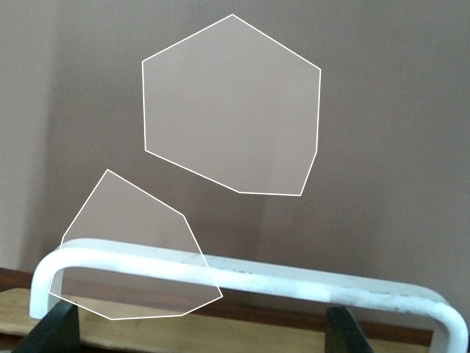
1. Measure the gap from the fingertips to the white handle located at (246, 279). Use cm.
Something like 2.9 centimeters.
